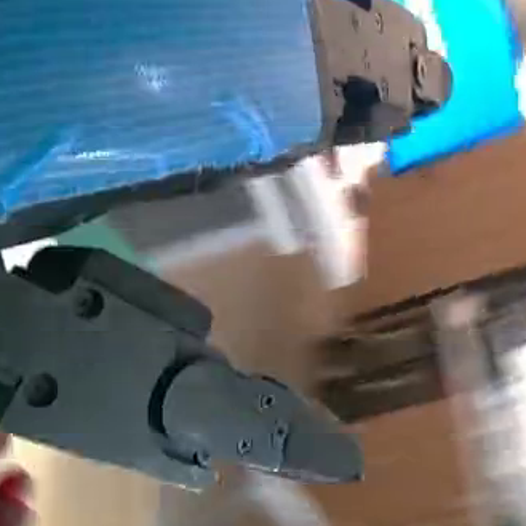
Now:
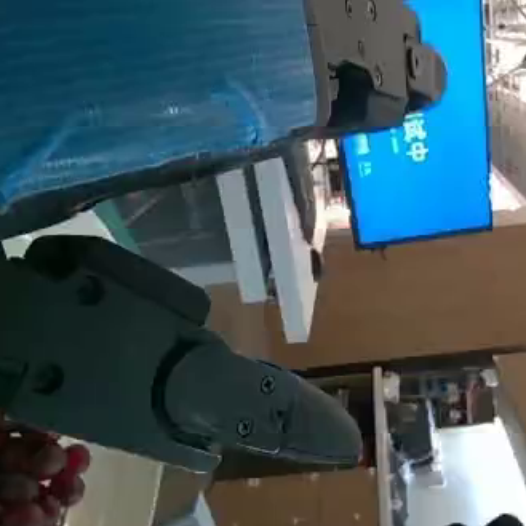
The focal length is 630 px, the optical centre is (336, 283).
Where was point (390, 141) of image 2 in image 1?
hidden
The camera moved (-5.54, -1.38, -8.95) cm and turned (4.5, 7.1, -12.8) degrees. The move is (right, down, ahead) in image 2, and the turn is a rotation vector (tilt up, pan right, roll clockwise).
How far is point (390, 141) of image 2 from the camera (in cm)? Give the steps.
Same point in image 1: hidden, so can't triangulate
Estimated depth ≈ 146.6 cm
